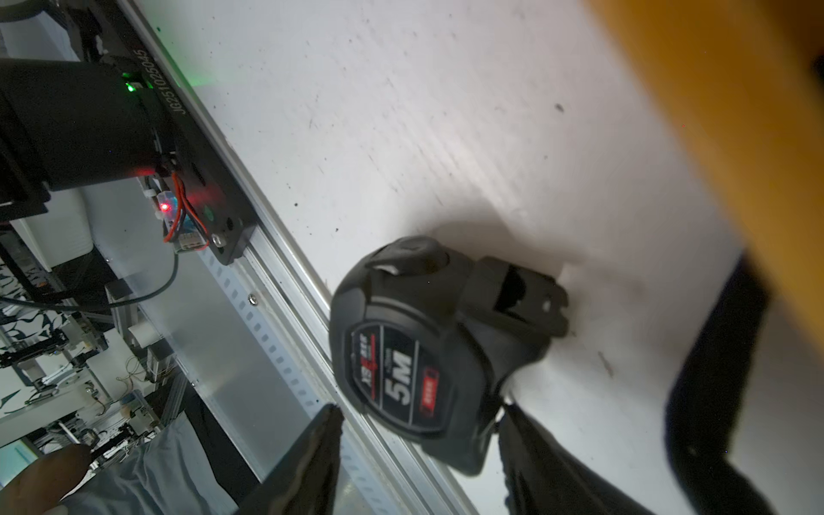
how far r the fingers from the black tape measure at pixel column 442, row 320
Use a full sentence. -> The gap from the gripper tips to the black tape measure at pixel column 442, row 320 is around 0.039 m.
